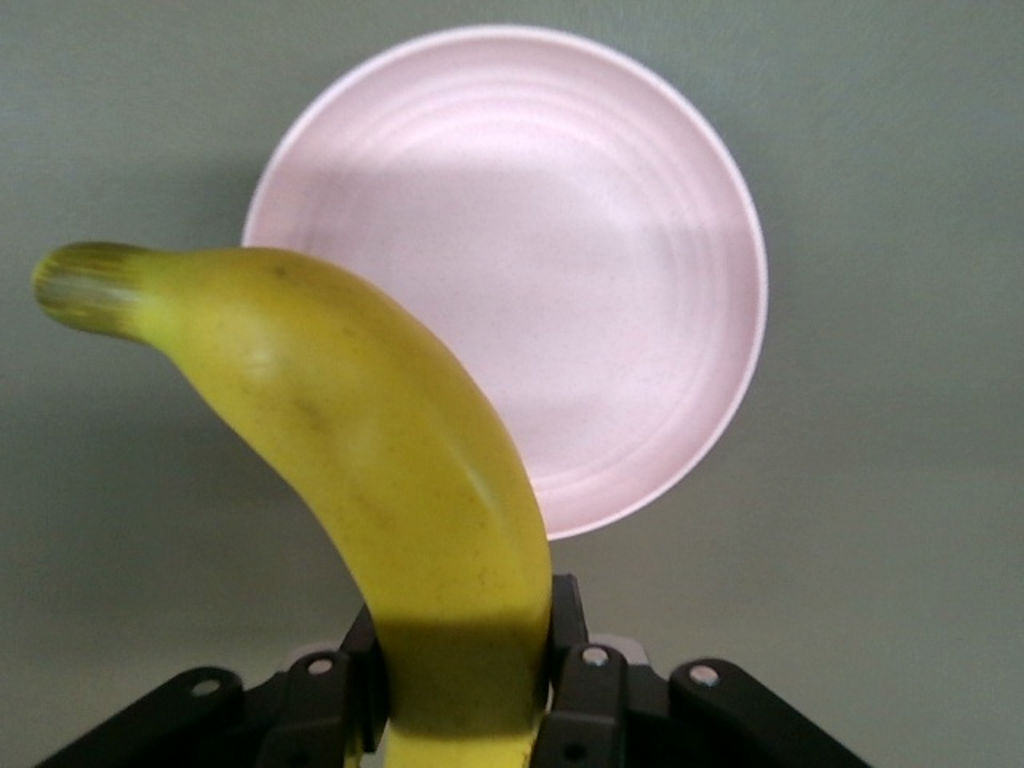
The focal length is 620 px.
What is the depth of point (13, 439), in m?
0.285
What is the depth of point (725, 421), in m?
0.242
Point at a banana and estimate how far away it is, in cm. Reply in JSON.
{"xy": [317, 368], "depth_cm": 9.8}
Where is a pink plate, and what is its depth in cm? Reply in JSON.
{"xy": [520, 183], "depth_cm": 23.6}
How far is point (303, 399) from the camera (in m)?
0.098
